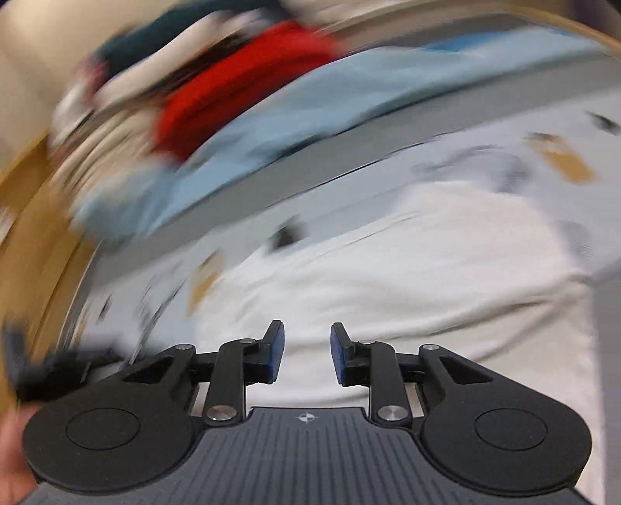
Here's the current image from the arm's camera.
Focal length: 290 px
| the surface at 256,163 depth estimate (cm) | 65.3 |
| the surface at 236,202 depth value (cm) | 62.0 |
| measured depth of the surface at 443,272 (cm) | 29.0 |
| the surface at 410,97 depth (from camera) (cm) | 49.3 |
| the surface at 327,423 depth (from camera) (cm) | 5.5 |
